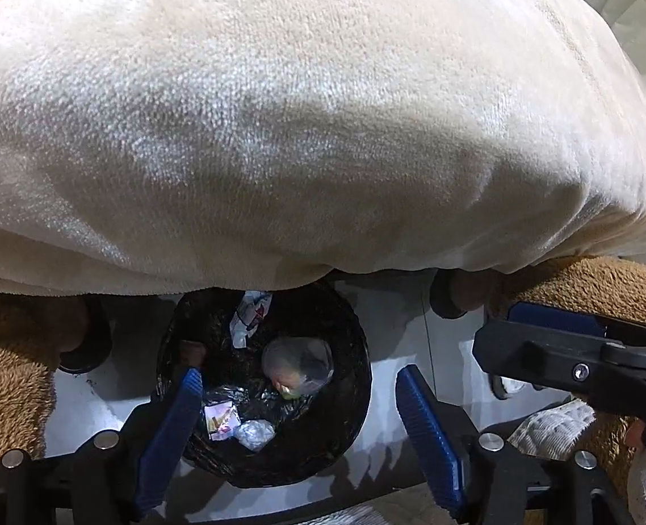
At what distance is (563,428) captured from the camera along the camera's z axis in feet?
1.342

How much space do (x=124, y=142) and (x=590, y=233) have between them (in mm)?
321

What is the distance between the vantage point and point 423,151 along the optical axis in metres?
0.102

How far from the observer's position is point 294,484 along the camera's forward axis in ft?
1.511

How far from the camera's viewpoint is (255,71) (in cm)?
7.0

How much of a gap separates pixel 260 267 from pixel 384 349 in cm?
45.9

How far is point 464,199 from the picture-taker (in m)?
0.131

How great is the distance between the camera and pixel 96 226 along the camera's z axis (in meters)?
0.091

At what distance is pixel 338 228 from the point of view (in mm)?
136

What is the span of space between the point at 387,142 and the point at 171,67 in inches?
2.39

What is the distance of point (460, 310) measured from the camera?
0.522 meters

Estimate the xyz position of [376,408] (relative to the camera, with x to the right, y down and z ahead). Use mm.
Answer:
(91, 241, 544)

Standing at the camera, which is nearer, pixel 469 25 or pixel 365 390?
pixel 469 25

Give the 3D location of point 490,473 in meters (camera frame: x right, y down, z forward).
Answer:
(0.039, 0.047, 0.063)

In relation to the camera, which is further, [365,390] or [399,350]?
[399,350]

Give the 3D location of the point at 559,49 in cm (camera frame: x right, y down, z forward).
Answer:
(14.3, -12.9, 14.5)

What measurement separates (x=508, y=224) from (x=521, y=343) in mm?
94

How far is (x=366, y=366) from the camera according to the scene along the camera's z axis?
1.240 ft

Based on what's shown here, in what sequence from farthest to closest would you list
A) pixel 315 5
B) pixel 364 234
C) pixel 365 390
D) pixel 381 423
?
1. pixel 381 423
2. pixel 365 390
3. pixel 364 234
4. pixel 315 5

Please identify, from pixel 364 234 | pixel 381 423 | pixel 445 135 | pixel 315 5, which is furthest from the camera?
pixel 381 423

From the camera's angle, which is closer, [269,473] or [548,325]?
[548,325]

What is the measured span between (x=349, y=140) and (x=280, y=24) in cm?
3.6

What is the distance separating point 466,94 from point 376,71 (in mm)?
35
